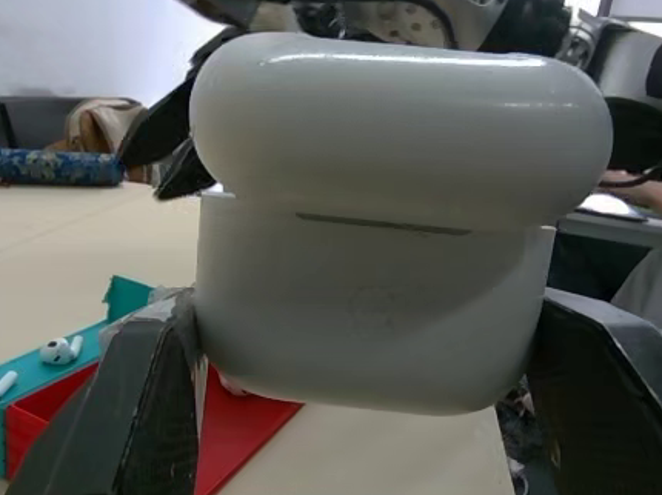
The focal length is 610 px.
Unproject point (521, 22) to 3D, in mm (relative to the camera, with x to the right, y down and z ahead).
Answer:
(96, -115, 318)

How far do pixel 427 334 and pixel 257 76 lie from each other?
0.043 meters

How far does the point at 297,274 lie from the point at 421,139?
0.027m

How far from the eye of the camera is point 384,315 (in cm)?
8.8

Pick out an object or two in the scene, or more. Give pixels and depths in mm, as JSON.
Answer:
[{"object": "case", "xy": [388, 217], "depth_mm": 82}]

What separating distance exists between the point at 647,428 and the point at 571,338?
2.0 centimetres

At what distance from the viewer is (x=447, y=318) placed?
8.8cm

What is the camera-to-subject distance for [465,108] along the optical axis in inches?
2.87

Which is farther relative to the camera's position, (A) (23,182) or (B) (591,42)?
(A) (23,182)

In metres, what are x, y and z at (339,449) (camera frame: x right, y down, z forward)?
(0.004, 0.100, 0.298)

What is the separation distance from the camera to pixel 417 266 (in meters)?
0.087

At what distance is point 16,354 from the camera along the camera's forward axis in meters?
0.327

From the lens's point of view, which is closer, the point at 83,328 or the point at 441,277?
the point at 441,277

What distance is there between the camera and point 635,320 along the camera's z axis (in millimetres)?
80

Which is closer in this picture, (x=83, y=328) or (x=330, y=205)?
(x=330, y=205)

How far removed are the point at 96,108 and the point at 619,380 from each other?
3.577 feet

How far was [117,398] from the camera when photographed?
66 mm

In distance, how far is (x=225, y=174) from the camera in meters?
0.081
